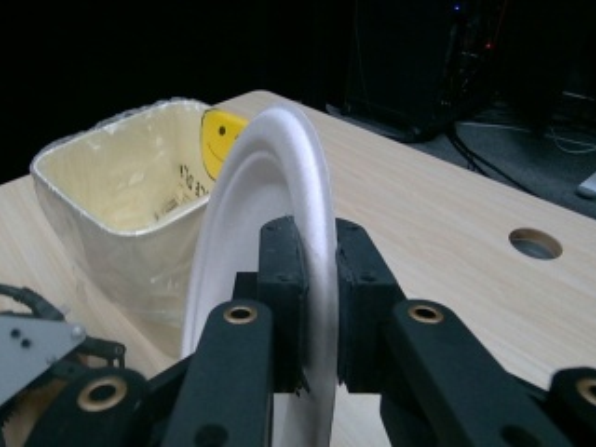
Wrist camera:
Between the spot at <155, 287> and the spot at <421, 233>, the one closer to the camera is the spot at <155, 287>.
Of the pair the tub near <125, 200> and the spot at <306, 200>, the one farther out is the tub near <125, 200>.
In the depth comparison of the spot at <336, 149> and the spot at <73, 243>, the closer one is the spot at <73, 243>.
The camera sees the spot at <67, 291> at a depth of 386 mm.
Seen from the camera, the spot at <146, 200> lies at a depth of 392 mm.
